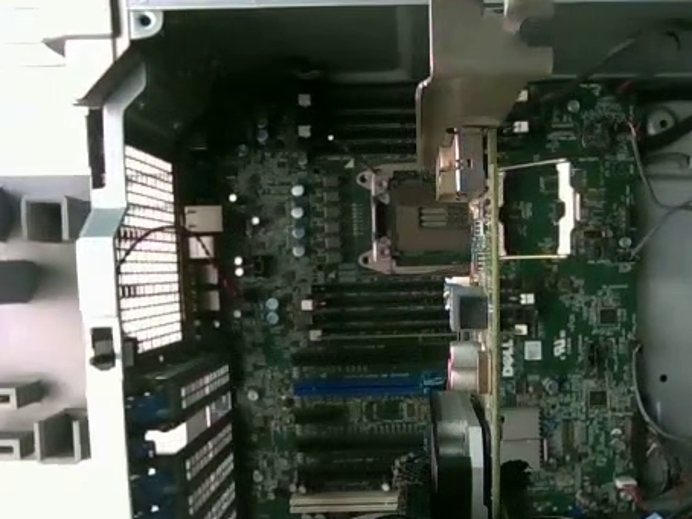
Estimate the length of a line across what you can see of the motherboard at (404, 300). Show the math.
True span ~ 28.9 cm
Opposite edges: (222, 309), (635, 290)
Apparent span = sqrt((635 - 222)**2 + (309 - 290)**2) = 413 px
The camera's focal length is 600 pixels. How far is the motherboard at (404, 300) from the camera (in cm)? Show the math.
Depth = focal length * true span / apparent span = 600 * 28.9 / 413 = 42.0 cm
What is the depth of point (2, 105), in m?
0.42
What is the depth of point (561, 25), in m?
0.32
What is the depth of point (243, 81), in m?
0.39
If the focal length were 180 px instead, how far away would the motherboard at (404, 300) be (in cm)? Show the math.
Depth = focal length * true span / apparent span = 180 * 28.9 / 413 = 12.6 cm
